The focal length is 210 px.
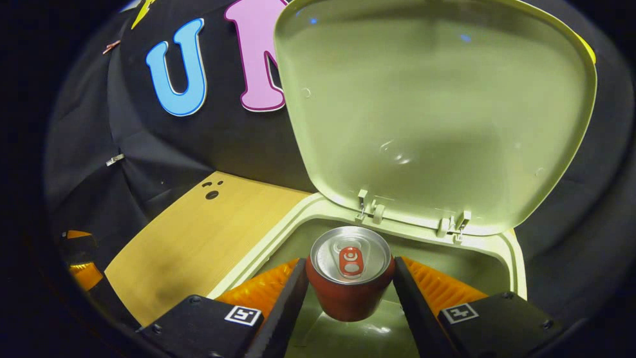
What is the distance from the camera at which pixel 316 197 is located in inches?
7.82

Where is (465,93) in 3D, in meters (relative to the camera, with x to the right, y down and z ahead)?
(0.070, -0.048, 0.076)

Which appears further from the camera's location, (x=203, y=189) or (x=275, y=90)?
(x=203, y=189)

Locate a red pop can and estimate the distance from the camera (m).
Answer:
(349,281), 0.100 m

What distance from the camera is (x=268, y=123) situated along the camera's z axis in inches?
16.96

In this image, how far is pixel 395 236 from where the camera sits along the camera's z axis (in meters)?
0.19

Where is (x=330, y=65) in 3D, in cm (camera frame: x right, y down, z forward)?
(0.5, -7.2, 10.3)

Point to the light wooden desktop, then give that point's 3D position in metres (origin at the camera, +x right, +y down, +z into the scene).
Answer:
(193, 239), at (-0.361, 0.192, 0.496)

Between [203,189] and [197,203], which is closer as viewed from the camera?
[197,203]

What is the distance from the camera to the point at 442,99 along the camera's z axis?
8.5 cm

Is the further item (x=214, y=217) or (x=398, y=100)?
(x=214, y=217)

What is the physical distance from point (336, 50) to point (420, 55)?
0.145 ft

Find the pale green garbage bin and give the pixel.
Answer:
[518,255]

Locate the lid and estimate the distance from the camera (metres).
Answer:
[434, 104], 0.090 metres

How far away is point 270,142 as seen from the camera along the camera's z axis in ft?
1.60

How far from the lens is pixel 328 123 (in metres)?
0.14

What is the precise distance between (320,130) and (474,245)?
161mm

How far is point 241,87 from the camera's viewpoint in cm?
37.5

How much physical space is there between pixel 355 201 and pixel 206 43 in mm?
471

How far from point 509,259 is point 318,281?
0.471ft

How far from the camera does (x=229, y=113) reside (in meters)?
0.45
